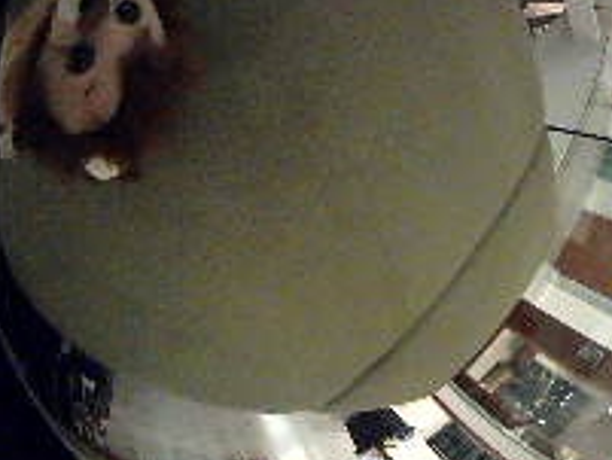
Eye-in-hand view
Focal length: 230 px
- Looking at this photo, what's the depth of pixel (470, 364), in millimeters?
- 1234 millimeters
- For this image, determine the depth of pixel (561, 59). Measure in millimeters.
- 1318 millimeters
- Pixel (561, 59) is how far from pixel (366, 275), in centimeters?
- 457 centimeters
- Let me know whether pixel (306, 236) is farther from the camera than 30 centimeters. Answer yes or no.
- no
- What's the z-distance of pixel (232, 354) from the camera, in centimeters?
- 24 centimeters
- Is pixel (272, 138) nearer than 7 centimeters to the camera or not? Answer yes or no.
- no
